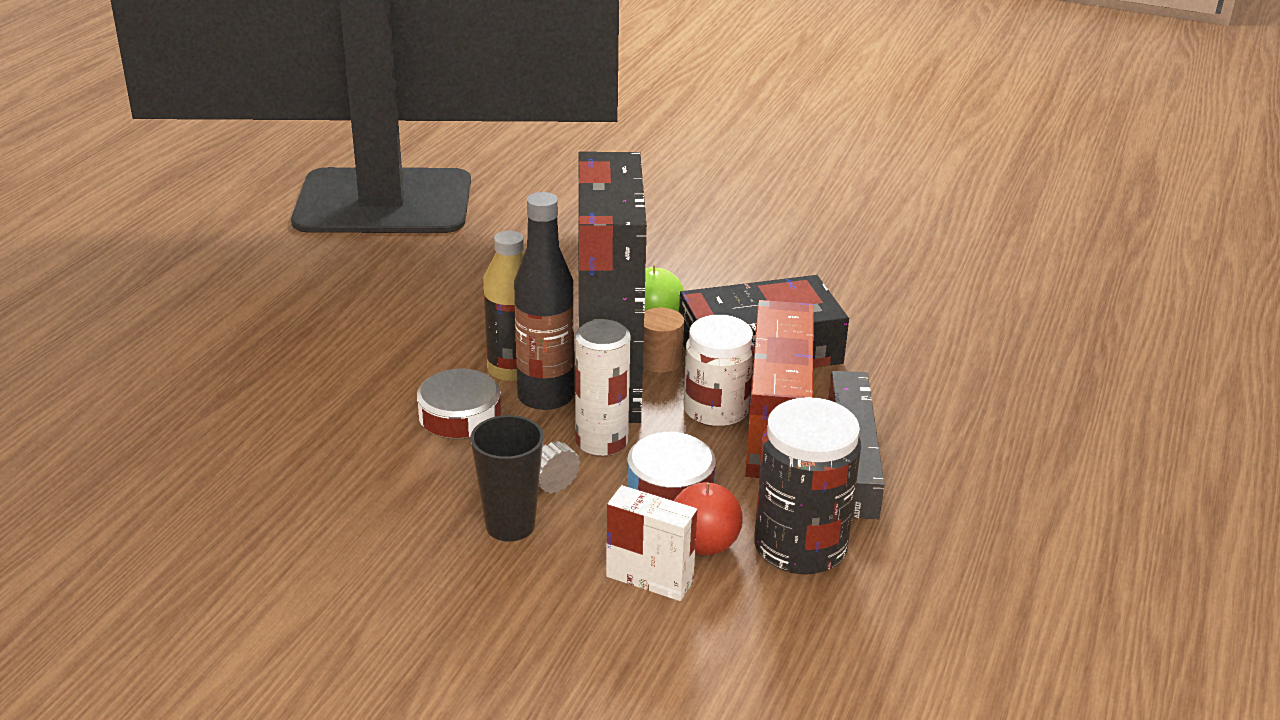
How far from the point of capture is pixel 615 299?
1409mm

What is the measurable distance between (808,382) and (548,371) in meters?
0.274

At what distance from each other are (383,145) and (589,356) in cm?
58.0

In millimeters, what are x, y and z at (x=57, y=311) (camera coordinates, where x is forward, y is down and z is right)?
(1650, -55, -666)

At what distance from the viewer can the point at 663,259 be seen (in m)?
1.781

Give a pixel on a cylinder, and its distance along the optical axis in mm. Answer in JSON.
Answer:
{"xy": [663, 340], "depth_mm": 1550}

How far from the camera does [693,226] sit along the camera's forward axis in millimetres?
1854

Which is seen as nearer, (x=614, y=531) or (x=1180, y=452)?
(x=614, y=531)

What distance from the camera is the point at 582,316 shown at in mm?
1419

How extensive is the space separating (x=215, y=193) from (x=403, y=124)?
0.315m

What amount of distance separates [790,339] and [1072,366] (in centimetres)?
36.3

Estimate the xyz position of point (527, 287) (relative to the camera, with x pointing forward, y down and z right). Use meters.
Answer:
(1.435, -0.072, -0.112)

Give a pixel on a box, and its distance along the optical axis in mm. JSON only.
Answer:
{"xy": [778, 367], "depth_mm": 1405}

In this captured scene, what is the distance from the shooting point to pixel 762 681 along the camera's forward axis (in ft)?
3.920

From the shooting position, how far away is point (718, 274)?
1753mm

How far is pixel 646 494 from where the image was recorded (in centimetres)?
126.0

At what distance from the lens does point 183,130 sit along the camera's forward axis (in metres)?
2.062

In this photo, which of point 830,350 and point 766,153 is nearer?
point 830,350

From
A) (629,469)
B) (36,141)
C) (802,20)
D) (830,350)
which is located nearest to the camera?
(629,469)
